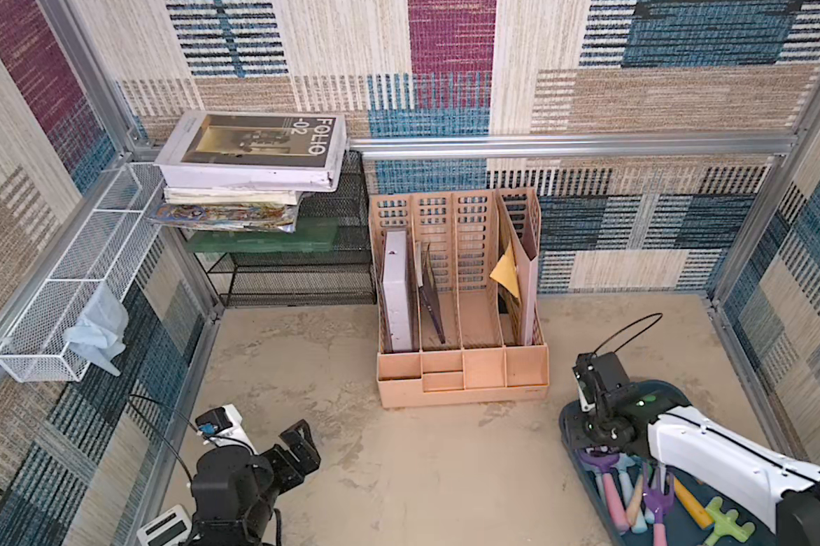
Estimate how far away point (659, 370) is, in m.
1.103
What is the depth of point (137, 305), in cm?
99.2
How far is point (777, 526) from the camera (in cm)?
46.8
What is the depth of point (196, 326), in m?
1.231
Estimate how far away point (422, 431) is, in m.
1.018
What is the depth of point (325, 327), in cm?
119.0
